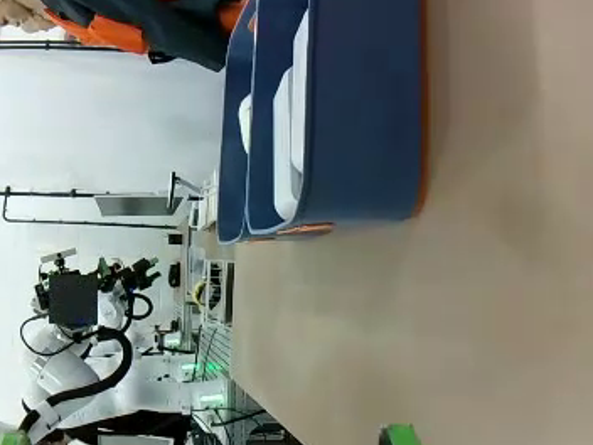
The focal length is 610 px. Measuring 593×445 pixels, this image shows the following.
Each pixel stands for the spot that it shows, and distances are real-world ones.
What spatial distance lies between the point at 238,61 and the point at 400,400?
0.499 m

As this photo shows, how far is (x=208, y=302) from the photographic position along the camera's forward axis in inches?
91.24

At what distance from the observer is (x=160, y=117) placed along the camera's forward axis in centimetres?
378.3

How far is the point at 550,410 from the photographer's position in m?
0.288

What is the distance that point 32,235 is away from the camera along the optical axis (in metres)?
3.760

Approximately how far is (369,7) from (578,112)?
205 mm

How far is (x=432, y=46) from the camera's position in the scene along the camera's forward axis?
0.450m

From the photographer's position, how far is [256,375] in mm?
988

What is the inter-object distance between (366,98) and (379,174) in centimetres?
5.6

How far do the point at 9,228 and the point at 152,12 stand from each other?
7.877ft

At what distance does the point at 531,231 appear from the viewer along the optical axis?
0.322 metres

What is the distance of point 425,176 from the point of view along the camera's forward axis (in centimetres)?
45.3

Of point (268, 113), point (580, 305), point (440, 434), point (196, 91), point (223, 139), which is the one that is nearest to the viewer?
point (580, 305)

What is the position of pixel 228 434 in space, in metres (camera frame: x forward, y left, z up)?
(2.097, 0.242, -0.762)

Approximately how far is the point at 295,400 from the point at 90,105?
335.3 centimetres

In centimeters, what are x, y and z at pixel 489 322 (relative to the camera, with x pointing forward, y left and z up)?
(35.5, -11.8, -5.9)

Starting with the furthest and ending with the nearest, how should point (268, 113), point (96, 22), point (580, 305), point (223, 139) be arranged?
point (96, 22) → point (223, 139) → point (268, 113) → point (580, 305)

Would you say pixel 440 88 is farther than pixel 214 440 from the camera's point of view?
No

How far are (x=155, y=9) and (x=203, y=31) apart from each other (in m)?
0.177

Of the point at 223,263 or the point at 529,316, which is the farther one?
the point at 223,263

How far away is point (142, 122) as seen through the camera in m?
3.750

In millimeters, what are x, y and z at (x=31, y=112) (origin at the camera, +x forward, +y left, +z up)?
(3586, 1671, 728)

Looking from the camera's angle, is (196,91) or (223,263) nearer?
(223,263)
